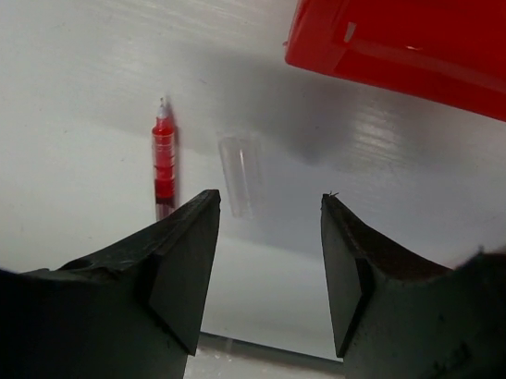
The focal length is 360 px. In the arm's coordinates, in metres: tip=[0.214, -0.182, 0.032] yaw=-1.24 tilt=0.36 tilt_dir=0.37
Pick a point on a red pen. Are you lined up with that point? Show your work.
Red pen: pixel (164, 131)
Where the gripper would land: (270, 172)
Error right in the picture ≈ -0.044 m
Error up in the picture ≈ 0.022 m
Picture right, in the arm's axes = (cos(yaw), sin(yaw)) = (cos(-1.24), sin(-1.24)) = (0.325, -0.946)
Picture up, in the arm's axes = (-sin(yaw), cos(yaw)) = (0.946, 0.325)
Move = error right * picture right + error up * picture up = -0.044 * (0.325, -0.946) + 0.022 * (0.946, 0.325) = (0.007, 0.049) m
Goal = tip + move = (0.214, -0.182) + (0.007, 0.049) = (0.221, -0.133) m
Distance to move = sqrt(0.007^2 + 0.049^2) = 0.049 m
Lined up (within 0.02 m)? 0.049 >= 0.02, so no
